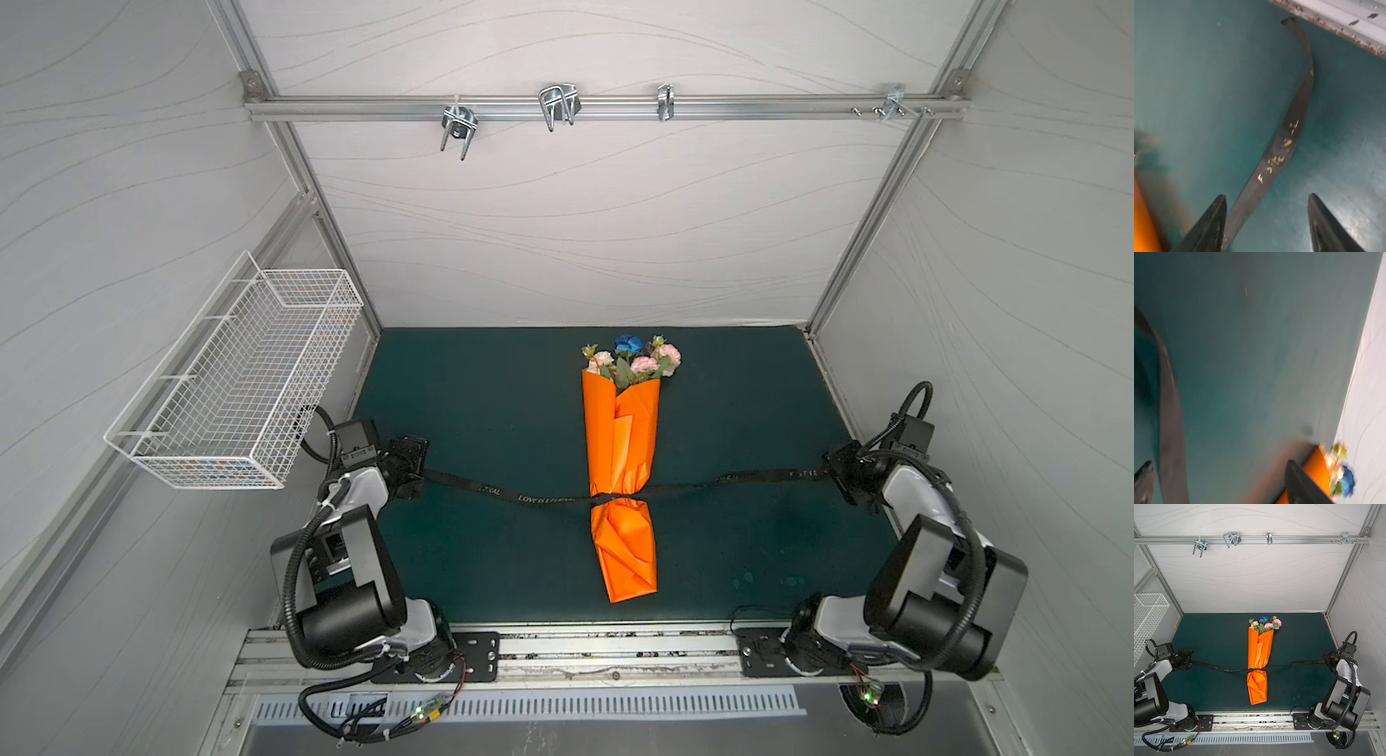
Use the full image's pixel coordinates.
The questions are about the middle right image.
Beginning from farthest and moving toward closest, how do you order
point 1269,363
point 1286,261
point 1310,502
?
1. point 1269,363
2. point 1286,261
3. point 1310,502

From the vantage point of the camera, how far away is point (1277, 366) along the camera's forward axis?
204 millimetres

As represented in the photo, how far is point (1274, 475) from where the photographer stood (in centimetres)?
32.5

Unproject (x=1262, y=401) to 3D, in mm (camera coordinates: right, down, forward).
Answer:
(1, 24, 206)

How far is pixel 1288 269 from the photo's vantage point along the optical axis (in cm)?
16.0

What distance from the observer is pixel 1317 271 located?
19.9 centimetres

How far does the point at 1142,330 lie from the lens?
8.2 centimetres

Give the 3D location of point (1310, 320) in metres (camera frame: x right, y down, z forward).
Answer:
(0.055, -0.063, 0.225)

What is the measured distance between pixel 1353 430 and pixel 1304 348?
446 millimetres

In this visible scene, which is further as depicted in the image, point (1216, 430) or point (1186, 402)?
point (1216, 430)

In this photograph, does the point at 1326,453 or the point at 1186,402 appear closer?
the point at 1186,402

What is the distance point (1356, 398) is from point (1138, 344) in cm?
55.0

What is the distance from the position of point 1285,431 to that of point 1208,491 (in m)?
0.15

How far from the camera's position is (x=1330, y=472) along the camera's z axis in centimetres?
44.6

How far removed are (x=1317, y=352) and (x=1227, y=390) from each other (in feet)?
0.55

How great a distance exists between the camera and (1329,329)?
27.7 centimetres

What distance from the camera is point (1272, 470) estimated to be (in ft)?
1.01
